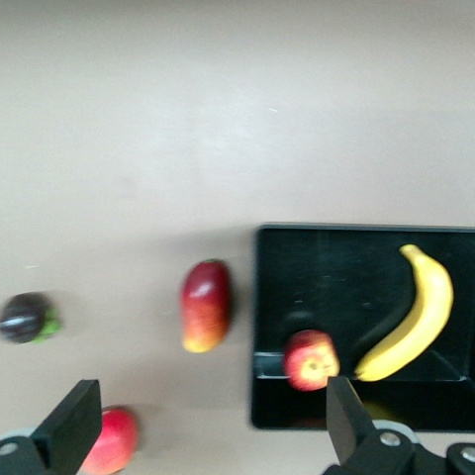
**Question:** Test item: indicate whether the small dark fruit is located left or right of the gripper.
1. right
2. left
**Answer:** 2

**Question:** Determine the axial distance between the fingertips and the small dark fruit.
1. 62 centimetres
2. 30 centimetres
3. 129 centimetres
4. 268 centimetres
**Answer:** 2

